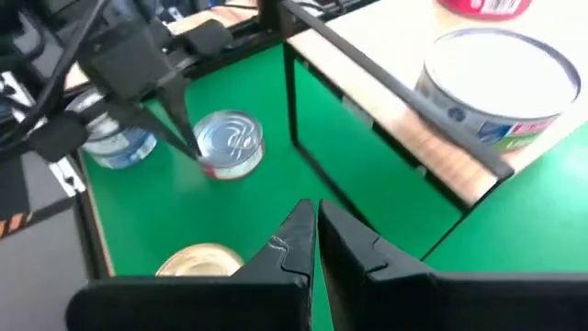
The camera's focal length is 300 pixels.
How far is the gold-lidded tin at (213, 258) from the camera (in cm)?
25.9
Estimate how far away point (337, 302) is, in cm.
7.8
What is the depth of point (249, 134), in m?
0.345
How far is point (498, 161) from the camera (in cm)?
14.0
